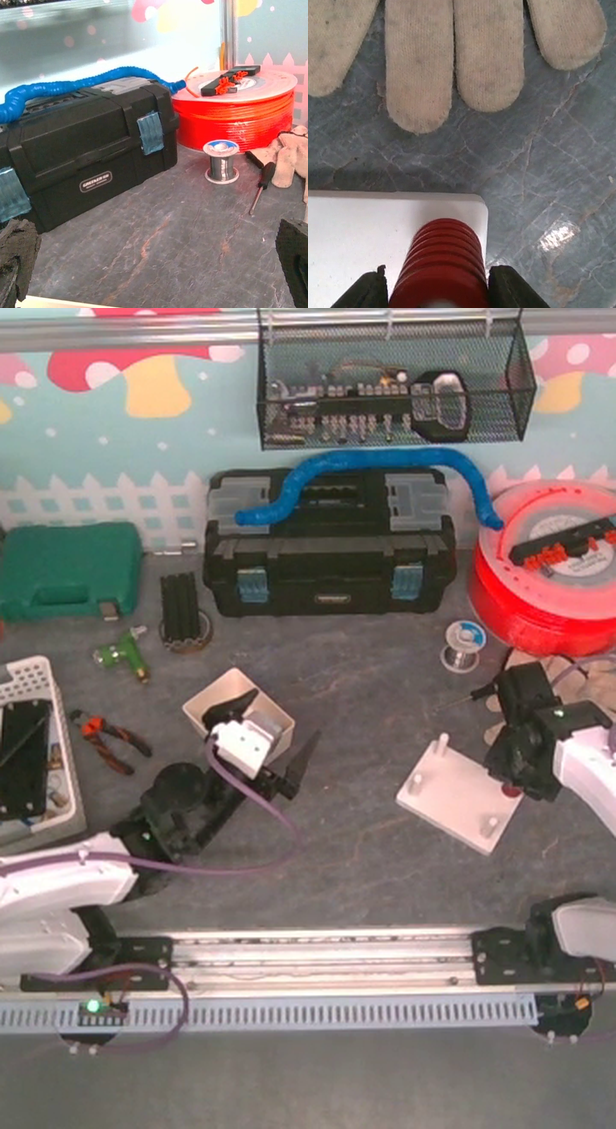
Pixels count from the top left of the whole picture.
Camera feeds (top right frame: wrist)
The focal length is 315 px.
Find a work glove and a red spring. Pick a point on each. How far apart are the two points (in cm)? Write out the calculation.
Work glove: pixel (445, 41), depth ≈ 13.7 cm
Red spring: pixel (441, 296), depth ≈ 8.5 cm
Difference in the image plane ≈ 9.2 cm
Depth difference = 13.7 − 8.5 = 5.2 cm
Distance = √(difference in the image plane² + depth difference²) = √(9.2² + 5.2²) = 10.6 cm
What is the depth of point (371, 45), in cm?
14.6
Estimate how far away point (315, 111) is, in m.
0.152
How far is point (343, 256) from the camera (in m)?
0.148
